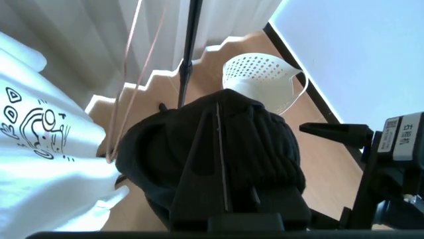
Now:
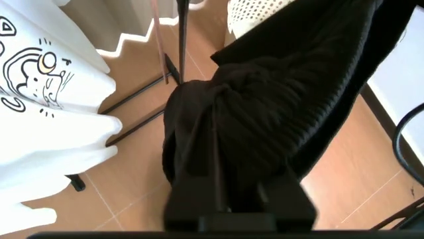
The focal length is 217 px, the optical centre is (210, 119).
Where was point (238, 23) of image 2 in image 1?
[231, 80]
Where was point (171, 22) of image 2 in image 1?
[169, 74]
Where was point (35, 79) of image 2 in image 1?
[43, 137]
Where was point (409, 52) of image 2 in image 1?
[384, 115]
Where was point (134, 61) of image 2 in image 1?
[131, 108]
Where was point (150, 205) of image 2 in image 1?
out of view
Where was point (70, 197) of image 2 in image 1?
out of view
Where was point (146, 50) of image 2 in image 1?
[144, 98]
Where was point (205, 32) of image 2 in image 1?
[200, 85]
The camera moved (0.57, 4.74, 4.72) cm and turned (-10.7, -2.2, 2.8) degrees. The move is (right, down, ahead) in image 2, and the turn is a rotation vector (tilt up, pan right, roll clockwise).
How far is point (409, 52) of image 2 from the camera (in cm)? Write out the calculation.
Match in image 1: (384, 115)
Lens distortion: small
Corrected for the turn = (384, 115) rotated by (10.7, 2.2, -2.8) degrees = (401, 64)
Shift in y = 64 - 52 = 12 px
Pixels from centre = 64 - 119 = -55 px
Depth = (focal length × move down - pixels from centre × move ahead) / shift = (217 × 4.74 - (-55) × 4.72) / 12 = (1028.58 - (-259.6)) / 12 = 1288.18 / 12 = 107.3 cm
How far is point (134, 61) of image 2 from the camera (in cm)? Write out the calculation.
Match in image 1: (131, 108)
Lens distortion: small
Corrected for the turn = (131, 108) rotated by (10.7, 2.2, -2.8) degrees = (137, 71)
Shift in y = 71 - 61 = 10 px
Pixels from centre = 71 - 119 = -48 px
Depth = (focal length × move down - pixels from centre × move ahead) / shift = (217 × 4.74 - (-48) × 4.72) / 10 = (1028.58 - (-226.56)) / 10 = 1255.14 / 10 = 125.5 cm
